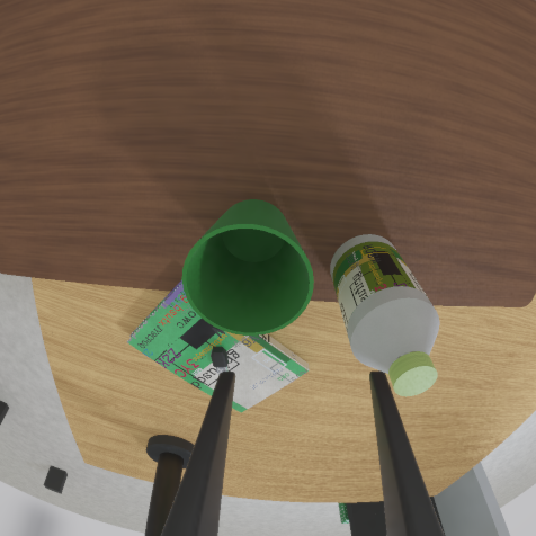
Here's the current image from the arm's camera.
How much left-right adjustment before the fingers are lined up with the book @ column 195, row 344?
Left: 11 centimetres
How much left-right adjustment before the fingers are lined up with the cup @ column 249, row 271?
Left: 5 centimetres
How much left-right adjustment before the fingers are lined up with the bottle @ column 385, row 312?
Right: 6 centimetres
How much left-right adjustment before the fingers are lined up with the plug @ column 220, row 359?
Left: 9 centimetres
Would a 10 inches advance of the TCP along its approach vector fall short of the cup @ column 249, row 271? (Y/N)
N
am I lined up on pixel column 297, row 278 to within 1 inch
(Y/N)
N
